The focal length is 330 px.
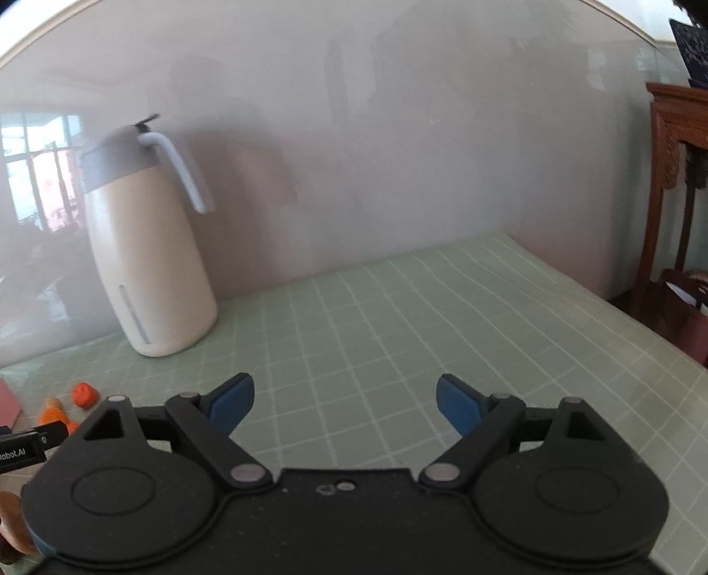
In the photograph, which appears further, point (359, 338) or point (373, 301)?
point (373, 301)

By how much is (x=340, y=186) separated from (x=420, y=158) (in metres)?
0.128

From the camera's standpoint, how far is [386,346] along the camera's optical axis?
1.014 feet

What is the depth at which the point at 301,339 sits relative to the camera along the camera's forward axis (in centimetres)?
33.9

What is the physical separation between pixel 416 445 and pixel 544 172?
1.776 ft

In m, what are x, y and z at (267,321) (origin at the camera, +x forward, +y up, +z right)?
(0.380, -0.024, -0.092)

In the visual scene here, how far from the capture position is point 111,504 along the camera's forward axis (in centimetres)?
3.8

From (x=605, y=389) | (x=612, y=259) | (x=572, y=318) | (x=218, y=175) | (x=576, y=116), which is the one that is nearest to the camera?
(x=605, y=389)

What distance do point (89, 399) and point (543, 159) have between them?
0.768 meters

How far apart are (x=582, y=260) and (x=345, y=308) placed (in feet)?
1.911

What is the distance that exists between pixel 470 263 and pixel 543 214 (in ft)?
0.812

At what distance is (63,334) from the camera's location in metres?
0.420

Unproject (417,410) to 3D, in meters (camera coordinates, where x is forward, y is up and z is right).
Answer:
(0.236, -0.083, 0.053)

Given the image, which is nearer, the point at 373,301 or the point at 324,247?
the point at 373,301

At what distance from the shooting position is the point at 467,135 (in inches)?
17.38

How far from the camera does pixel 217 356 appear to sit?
0.334m

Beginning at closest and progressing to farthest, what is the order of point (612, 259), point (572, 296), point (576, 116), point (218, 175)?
1. point (572, 296)
2. point (218, 175)
3. point (576, 116)
4. point (612, 259)

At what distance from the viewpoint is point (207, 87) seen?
339 millimetres

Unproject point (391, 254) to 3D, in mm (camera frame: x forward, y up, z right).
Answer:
(499, 70, 69)

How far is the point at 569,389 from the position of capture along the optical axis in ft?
0.697

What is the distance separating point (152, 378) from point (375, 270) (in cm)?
31.8

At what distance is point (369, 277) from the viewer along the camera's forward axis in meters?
0.439

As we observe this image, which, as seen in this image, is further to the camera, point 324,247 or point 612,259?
point 612,259
